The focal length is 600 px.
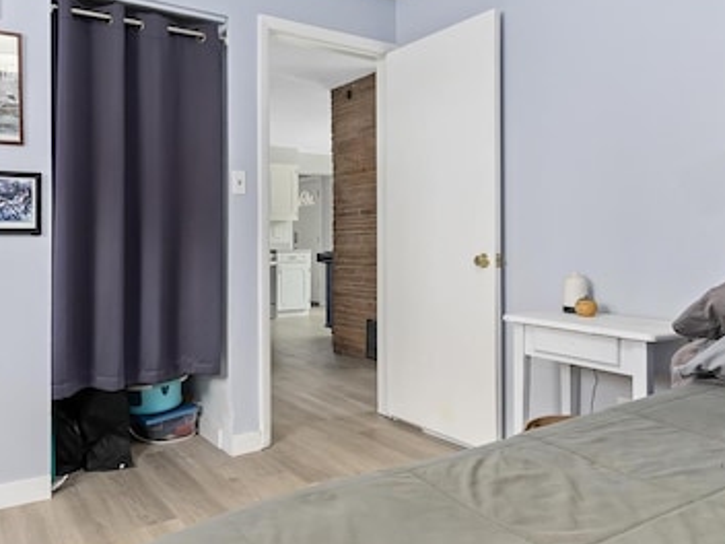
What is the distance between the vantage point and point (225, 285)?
3.04 metres

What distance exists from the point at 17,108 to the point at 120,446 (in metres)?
1.59

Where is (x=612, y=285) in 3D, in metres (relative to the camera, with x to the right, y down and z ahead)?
(1.03, 0.05, 2.59)

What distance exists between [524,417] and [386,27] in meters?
2.33

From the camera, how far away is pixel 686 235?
2318 millimetres

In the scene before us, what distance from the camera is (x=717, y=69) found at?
86.9 inches

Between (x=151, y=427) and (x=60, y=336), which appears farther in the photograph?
(x=151, y=427)

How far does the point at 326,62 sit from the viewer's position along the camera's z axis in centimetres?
468

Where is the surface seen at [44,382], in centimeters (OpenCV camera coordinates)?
(-135, 46, 250)

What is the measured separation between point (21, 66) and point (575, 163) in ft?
7.82

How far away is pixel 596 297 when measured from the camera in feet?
8.70

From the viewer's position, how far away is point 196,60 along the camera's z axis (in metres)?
2.93

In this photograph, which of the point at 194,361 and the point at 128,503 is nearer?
the point at 128,503

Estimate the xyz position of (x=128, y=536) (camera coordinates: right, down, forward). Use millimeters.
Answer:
(-863, 966, 2204)

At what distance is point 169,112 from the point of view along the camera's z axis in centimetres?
289

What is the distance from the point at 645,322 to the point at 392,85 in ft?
6.43

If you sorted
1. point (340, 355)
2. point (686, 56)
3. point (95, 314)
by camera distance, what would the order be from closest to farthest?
point (686, 56) → point (95, 314) → point (340, 355)

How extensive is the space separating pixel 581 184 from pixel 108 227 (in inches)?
83.3

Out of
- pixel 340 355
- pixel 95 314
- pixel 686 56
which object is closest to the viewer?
pixel 686 56

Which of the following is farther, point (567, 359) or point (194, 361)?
point (194, 361)

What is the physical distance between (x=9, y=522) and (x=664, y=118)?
9.73ft

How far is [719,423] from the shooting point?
1.40m

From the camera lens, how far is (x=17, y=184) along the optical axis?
93.6 inches
